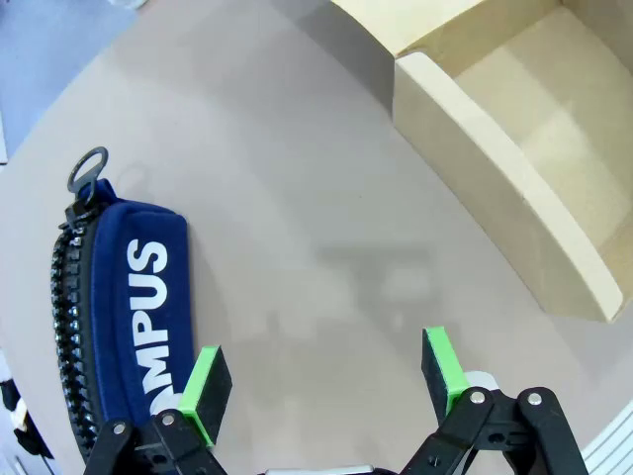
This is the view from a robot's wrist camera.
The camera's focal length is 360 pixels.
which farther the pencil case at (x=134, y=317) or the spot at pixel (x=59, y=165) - The spot at pixel (x=59, y=165)
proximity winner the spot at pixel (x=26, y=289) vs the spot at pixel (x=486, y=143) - The spot at pixel (x=486, y=143)
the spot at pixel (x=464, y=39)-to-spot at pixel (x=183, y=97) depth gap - 8.8 centimeters
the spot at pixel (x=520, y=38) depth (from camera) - 24.7 centimeters
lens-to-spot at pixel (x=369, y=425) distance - 23.6 centimeters
